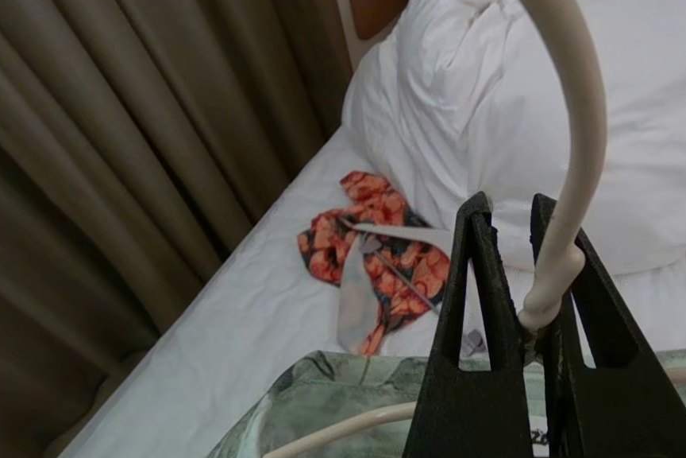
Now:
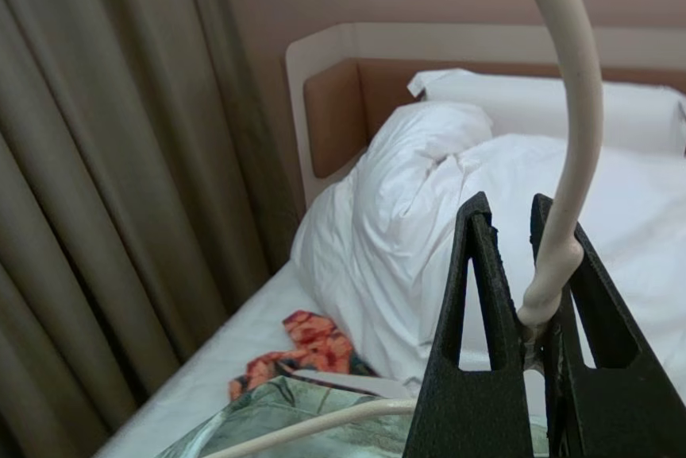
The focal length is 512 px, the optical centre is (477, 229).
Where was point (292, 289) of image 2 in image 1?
[346, 151]
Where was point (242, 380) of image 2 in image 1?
[308, 233]
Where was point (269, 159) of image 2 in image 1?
[312, 24]
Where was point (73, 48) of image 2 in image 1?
out of view
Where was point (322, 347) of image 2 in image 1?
[378, 203]
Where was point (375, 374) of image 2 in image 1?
[428, 225]
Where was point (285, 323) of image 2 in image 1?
[342, 182]
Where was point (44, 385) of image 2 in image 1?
[143, 244]
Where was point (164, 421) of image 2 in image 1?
[246, 269]
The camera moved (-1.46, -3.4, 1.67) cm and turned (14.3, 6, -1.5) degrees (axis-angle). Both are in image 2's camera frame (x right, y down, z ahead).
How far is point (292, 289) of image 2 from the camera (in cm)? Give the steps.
In image 1: (346, 151)
Lens distortion: small
Corrected for the turn = (346, 151) rotated by (-14.3, -6, 1.5) degrees = (289, 275)
Parallax in y = 275 - 289 = -14 px
Pixels from centre = 275 - 229 = 46 px
Depth = (focal length * move down - pixels from centre * move ahead) / parallax = (512 * (-3.4) - 46 * 1.67) / (-14) = (-1740.8 - 76.82) / (-14) = -1817.62 / (-14) = 129.8 cm
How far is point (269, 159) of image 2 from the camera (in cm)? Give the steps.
In image 1: (312, 24)
Lens distortion: small
Corrected for the turn = (312, 24) rotated by (-14.3, -6, 1.5) degrees = (267, 152)
Parallax in y = 152 - 159 = -7 px, too small to triangulate
Estimated depth: about 203.3 cm
